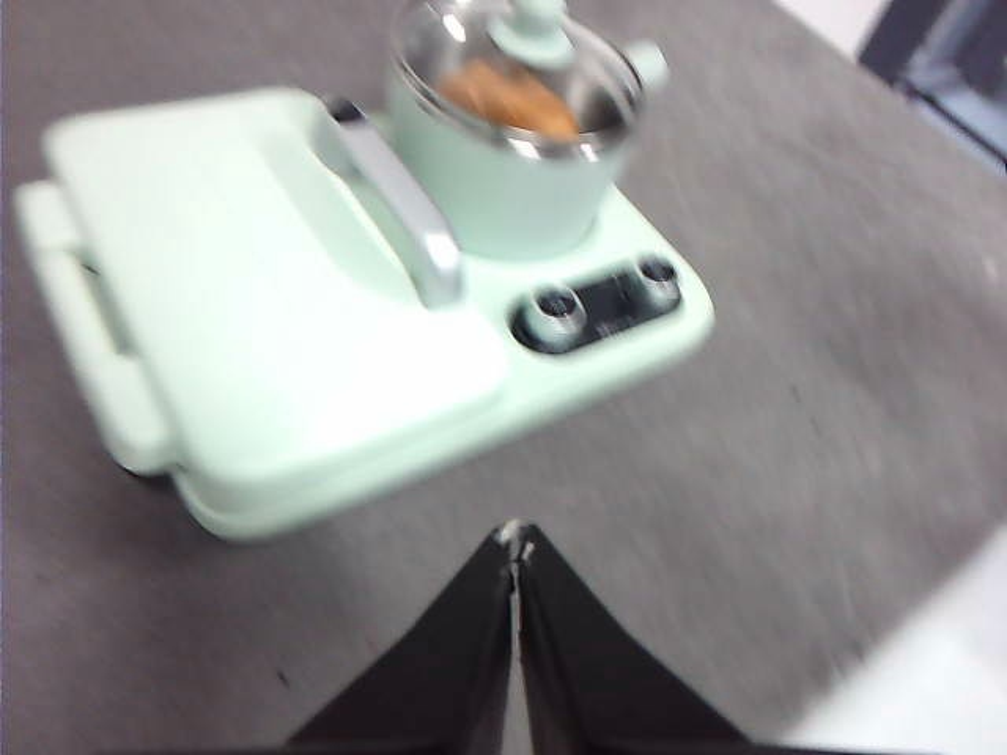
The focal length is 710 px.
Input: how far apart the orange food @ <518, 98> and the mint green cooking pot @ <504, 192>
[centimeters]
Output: Around 6.4 centimeters, point to point.
